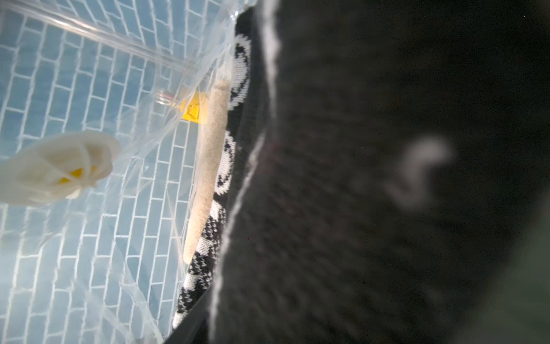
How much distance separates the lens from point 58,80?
1.885 feet

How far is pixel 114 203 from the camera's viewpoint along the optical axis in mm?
636

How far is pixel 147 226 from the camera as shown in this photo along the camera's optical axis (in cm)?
67.5

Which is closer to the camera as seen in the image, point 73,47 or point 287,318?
point 287,318

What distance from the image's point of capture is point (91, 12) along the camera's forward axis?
543 mm

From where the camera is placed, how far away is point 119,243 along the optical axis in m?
0.641

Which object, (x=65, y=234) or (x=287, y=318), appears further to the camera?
(x=65, y=234)

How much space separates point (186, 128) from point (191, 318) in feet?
2.504

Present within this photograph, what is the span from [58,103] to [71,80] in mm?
76

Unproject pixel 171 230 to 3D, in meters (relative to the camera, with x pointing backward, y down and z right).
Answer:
(-0.705, 0.178, -0.389)

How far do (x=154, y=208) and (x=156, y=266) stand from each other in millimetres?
192

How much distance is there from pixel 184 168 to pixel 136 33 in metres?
0.417

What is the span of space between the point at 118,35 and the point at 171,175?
1.438 feet

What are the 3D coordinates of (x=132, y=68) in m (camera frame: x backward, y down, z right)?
(-0.650, -0.345, -0.489)

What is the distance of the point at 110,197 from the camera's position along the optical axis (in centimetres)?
63.2

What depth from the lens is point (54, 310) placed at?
0.573 metres

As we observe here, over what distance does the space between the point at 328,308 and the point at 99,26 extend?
89.9 centimetres

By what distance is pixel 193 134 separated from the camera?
2.426ft

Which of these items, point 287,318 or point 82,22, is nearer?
point 287,318

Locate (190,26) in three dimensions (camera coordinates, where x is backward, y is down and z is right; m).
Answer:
(-0.549, -0.402, -0.250)

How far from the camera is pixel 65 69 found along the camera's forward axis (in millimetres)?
580
